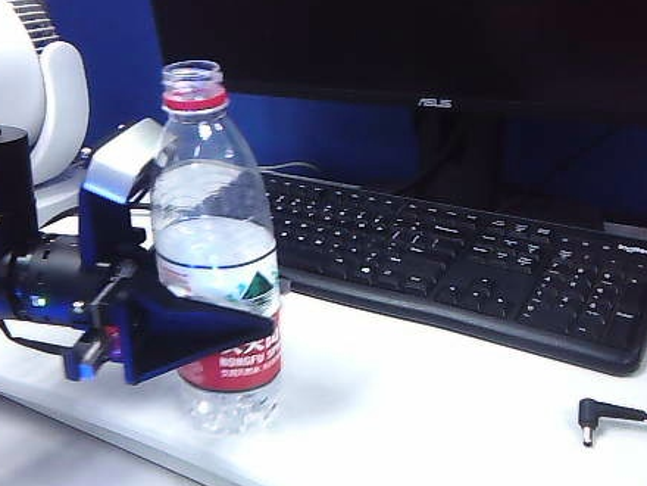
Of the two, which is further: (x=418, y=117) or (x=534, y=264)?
(x=418, y=117)

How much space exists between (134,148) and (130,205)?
0.102 ft

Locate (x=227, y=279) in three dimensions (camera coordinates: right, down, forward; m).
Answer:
(-0.052, 0.019, 0.357)

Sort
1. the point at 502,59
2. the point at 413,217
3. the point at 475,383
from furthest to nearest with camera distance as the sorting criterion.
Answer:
the point at 413,217 → the point at 502,59 → the point at 475,383

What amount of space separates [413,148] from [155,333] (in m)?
0.459

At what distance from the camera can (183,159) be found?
33.6cm

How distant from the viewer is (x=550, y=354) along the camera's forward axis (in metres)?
0.470

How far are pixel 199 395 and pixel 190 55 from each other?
40.3 centimetres

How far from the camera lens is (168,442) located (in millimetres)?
426

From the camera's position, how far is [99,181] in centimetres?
34.5

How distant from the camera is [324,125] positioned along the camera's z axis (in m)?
0.802

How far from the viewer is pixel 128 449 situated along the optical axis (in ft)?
1.513

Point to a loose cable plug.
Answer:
[605,413]

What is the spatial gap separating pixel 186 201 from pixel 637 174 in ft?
1.590

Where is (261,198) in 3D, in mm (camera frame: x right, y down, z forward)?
(-33, -24, 352)

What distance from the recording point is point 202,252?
0.350 meters

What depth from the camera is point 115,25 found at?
0.920 metres

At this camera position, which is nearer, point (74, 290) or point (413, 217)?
point (74, 290)
